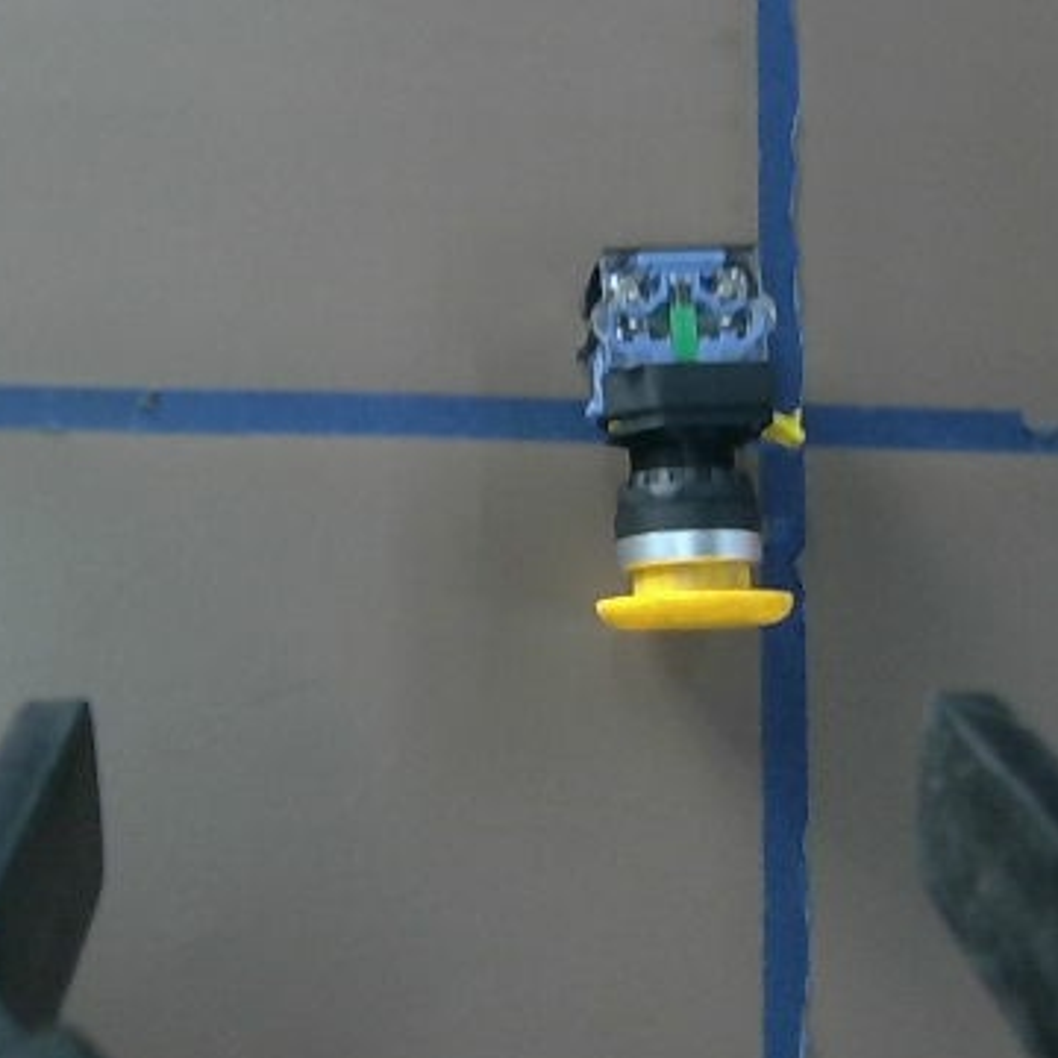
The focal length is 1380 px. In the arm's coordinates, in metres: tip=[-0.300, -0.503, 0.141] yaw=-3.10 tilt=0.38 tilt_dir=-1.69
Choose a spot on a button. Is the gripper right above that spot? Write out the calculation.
Button: at (692, 436)
Going straight down, the gripper lands at: (435, 707)
Offset right in the picture ≈ 0.050 m
Offset up in the picture ≈ 0.053 m
Picture right, in the arm's axes = (cos(yaw), sin(yaw)) = (cos(-3.10), sin(-3.10)) = (-0.999, -0.042)
Picture up, in the arm's axes = (-sin(yaw), cos(yaw)) = (0.042, -0.999)
Move = offset right × picture right + offset up × picture up = 0.050 × (-0.999, -0.042) + 0.053 × (0.042, -0.999) = (-0.048, -0.055) m
Target = tip + move = (-0.300, -0.503) + (-0.048, -0.055) = (-0.348, -0.558) m
Length of the move = √((-0.048)² + (-0.055)²) = 0.073 m
Lined up (within 0.02 m)? 0.073 ≥ 0.02, so no
